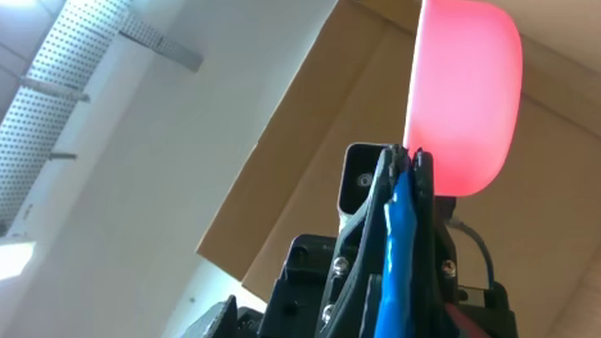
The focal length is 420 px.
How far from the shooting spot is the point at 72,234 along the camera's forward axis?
8.888 feet

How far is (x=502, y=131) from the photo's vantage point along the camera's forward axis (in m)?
0.122

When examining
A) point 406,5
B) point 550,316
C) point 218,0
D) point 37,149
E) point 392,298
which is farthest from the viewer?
point 218,0

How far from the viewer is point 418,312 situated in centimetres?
8.6

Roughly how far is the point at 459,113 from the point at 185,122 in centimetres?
257.4

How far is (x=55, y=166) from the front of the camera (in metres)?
2.659

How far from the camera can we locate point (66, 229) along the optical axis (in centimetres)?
272.0

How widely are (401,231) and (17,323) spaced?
11.022 feet

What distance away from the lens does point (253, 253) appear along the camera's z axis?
97.1cm

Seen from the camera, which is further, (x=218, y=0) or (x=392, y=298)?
(x=218, y=0)

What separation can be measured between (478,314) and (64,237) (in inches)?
118.07

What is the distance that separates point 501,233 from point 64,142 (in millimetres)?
2582

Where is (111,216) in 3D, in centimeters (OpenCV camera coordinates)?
(-115.3, 29.2, 265.4)

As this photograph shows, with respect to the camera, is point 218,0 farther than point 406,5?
Yes

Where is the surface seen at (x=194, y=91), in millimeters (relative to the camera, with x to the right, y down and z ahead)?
(-631, -465, 2577)

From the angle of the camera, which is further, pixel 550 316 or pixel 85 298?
pixel 85 298

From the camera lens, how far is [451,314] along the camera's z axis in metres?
0.083

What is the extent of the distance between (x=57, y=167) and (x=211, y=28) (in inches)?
49.74

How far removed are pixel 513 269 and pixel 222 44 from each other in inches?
86.09

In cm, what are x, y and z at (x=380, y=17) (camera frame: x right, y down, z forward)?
(18.5, -34.7, 93.9)

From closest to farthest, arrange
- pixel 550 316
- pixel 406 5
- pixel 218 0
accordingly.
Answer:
pixel 550 316, pixel 406 5, pixel 218 0

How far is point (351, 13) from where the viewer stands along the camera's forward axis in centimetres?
95.9

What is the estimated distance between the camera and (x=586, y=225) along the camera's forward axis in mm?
770
